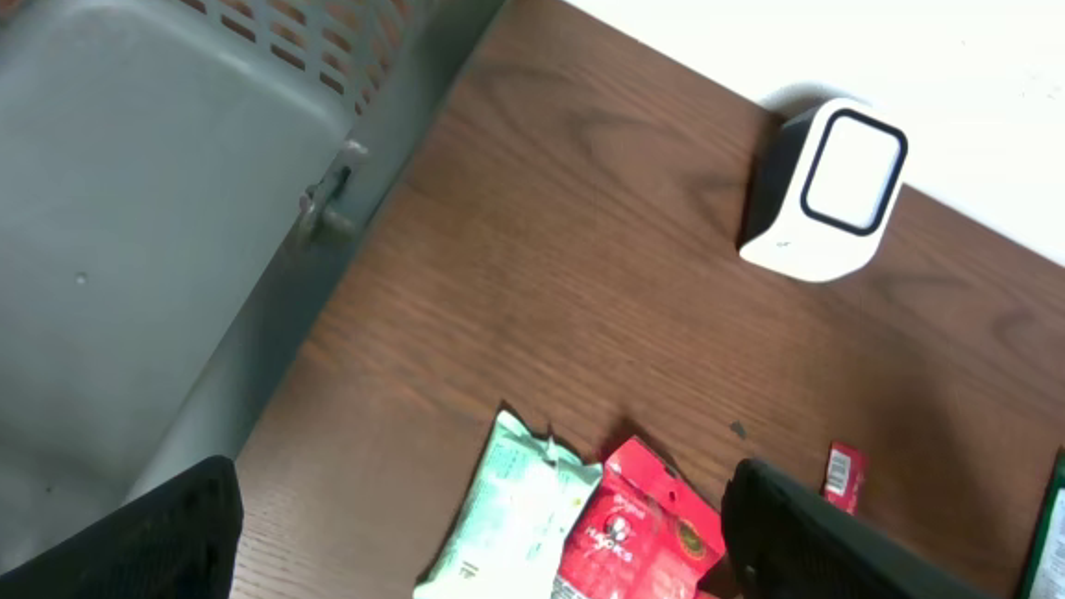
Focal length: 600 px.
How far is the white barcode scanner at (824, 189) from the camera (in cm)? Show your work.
Physical size ≈ 13.9 cm
Endpoints: (792, 275), (857, 102)
Apparent size = √((857 - 792)² + (275 - 102)²) = 185 px
Distance = focal length × physical size / apparent size = 600 × 13.9 / 185 = 45.1 cm
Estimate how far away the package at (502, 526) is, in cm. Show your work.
Physical size ≈ 7.1 cm
Endpoints: (462, 507), (561, 553)
Apparent size = √((561 - 462)² + (553 - 507)²) = 109 px
Distance = focal length × physical size / apparent size = 600 × 7.1 / 109 = 39.1 cm
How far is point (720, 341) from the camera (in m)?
0.48
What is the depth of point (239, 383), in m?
0.14
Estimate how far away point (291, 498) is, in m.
0.39
